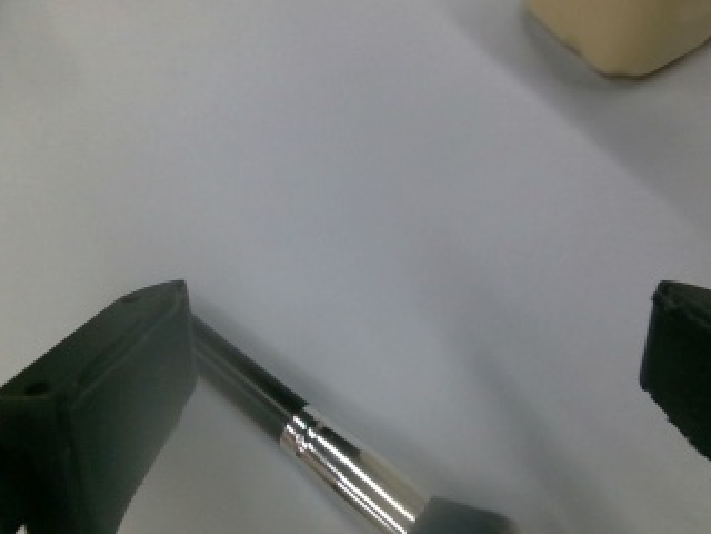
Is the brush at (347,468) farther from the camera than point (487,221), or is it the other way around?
point (487,221)

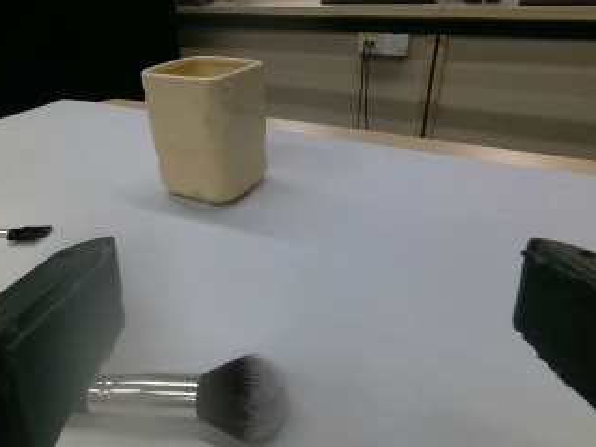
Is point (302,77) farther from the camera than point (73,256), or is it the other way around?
point (302,77)

